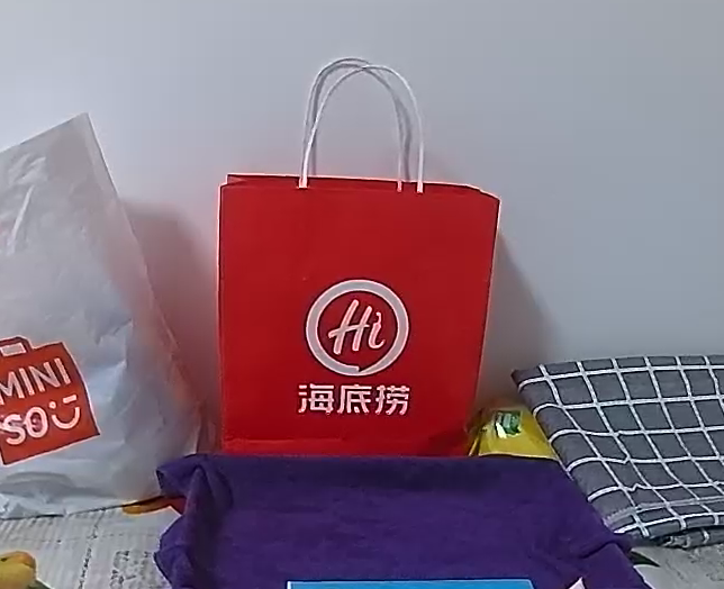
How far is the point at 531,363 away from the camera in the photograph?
2.376 feet

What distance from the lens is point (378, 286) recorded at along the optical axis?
0.57 meters

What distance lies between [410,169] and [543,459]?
30.0 centimetres

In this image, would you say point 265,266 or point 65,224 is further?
point 265,266

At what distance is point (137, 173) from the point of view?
611 mm

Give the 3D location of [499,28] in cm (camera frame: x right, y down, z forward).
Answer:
(12.3, -26.4, 62.5)

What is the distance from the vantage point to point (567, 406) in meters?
0.66

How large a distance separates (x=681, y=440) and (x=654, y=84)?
37.7 cm

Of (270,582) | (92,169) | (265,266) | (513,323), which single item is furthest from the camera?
(513,323)

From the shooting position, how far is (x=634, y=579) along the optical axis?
1.435 ft

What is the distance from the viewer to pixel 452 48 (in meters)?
0.62

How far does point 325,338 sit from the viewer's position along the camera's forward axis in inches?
22.50

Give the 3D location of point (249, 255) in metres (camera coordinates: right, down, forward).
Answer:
(-0.088, -0.033, 0.545)

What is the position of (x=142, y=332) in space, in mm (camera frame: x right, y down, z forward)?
(-174, 23, 533)

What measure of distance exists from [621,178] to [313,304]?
356mm

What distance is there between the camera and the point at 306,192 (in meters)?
0.54

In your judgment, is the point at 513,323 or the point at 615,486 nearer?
the point at 615,486

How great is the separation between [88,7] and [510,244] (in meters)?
0.47

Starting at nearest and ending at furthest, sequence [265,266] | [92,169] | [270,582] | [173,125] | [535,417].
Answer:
[270,582]
[92,169]
[265,266]
[173,125]
[535,417]

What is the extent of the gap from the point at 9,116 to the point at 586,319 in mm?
614

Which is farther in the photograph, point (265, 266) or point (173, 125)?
point (173, 125)

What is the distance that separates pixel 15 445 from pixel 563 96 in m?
0.59

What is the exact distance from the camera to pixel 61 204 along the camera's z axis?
463 millimetres
